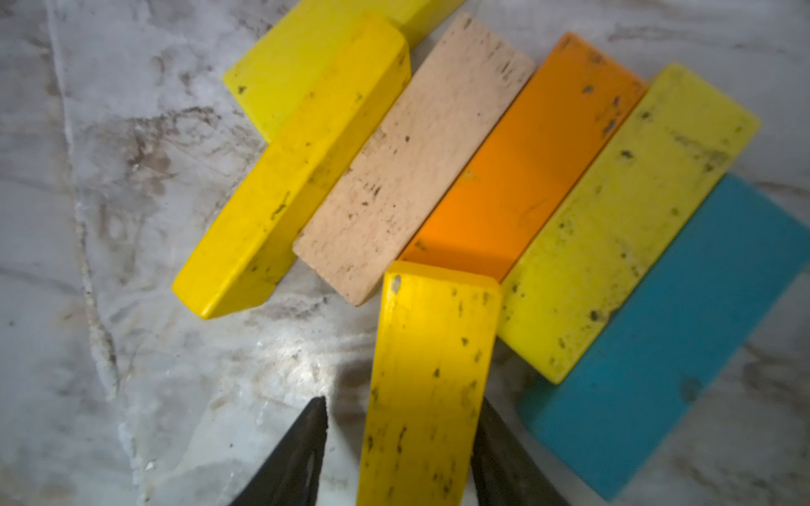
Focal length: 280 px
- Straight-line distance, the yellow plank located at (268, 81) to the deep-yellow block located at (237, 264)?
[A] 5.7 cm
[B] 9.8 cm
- [A] 5.7 cm
